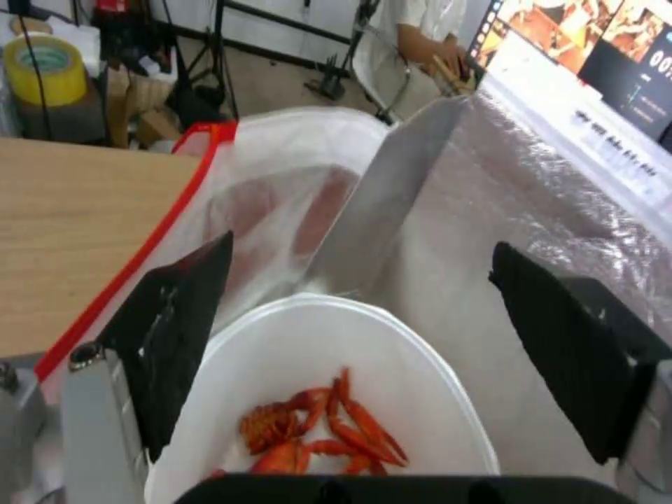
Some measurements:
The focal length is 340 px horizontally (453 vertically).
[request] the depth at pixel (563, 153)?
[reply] 224 millimetres
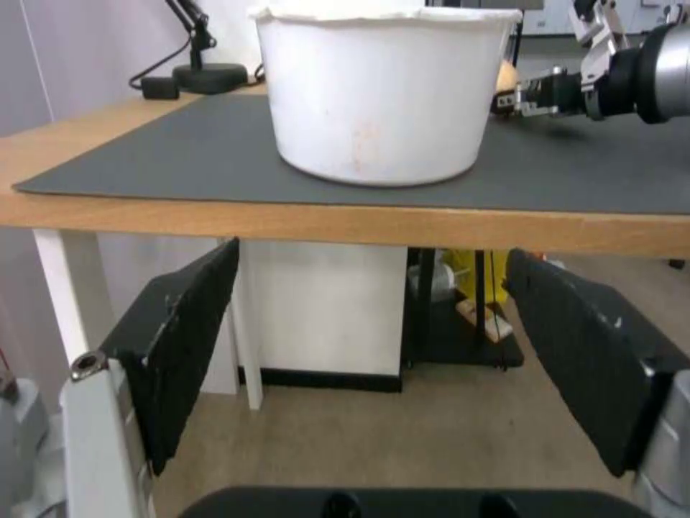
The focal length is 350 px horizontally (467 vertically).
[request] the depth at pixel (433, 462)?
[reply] 1042 millimetres
